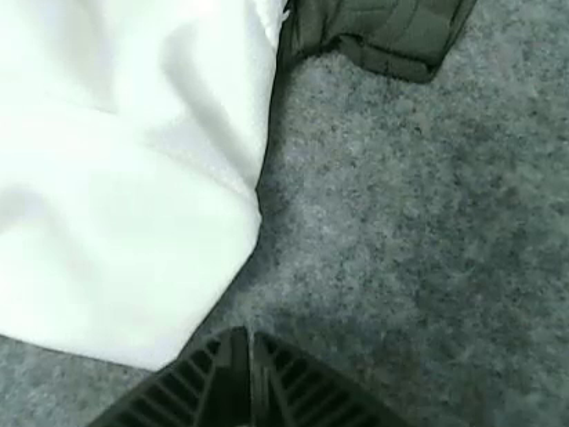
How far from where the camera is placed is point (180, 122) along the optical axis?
130 mm

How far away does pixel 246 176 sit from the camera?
0.141 meters

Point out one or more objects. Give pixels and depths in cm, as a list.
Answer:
- white shirt (82, 141): 12.7 cm

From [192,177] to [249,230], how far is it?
16mm

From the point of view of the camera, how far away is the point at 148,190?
0.413 ft

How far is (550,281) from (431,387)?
44 mm

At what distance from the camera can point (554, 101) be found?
0.597ft

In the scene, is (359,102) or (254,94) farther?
(359,102)

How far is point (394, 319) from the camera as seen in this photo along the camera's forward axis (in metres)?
0.159

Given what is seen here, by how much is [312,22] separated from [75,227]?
0.269 feet

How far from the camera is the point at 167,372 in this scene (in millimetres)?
113

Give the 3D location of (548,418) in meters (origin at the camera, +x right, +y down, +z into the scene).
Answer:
(0.066, 0.051, 0.154)

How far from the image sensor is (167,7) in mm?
150

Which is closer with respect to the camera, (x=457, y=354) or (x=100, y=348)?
(x=100, y=348)

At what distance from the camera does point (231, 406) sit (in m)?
0.117

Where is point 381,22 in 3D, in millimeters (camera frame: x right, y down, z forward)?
(26, -50, 166)

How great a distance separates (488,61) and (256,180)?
3.32 inches

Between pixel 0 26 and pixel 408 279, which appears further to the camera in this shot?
pixel 408 279
